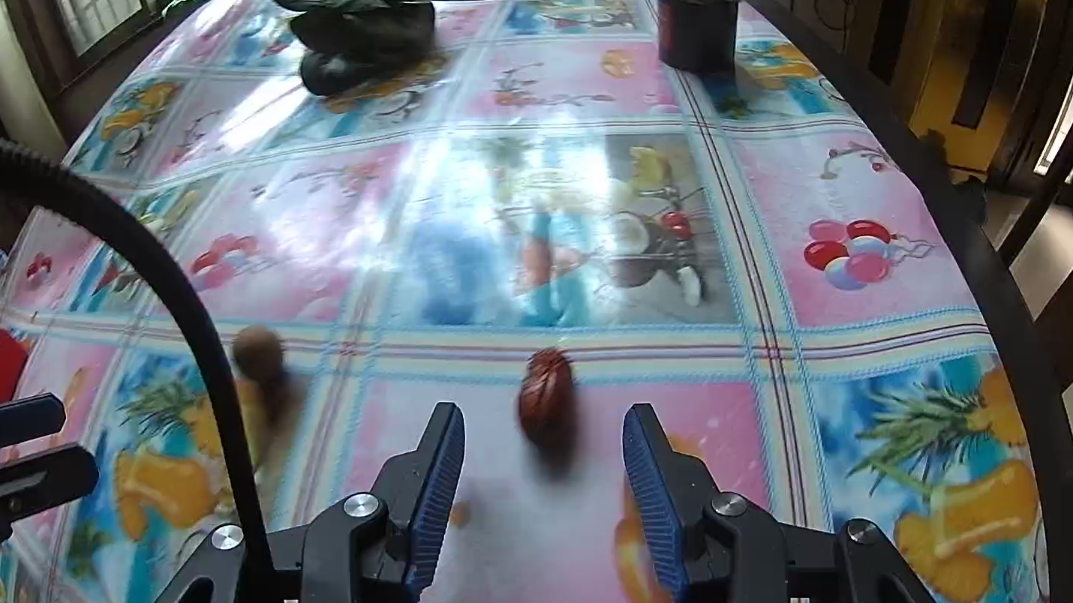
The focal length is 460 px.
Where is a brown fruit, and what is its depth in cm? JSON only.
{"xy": [547, 389], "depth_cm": 13.0}
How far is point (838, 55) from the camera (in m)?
0.287
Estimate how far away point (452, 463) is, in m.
0.104
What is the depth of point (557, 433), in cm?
13.6
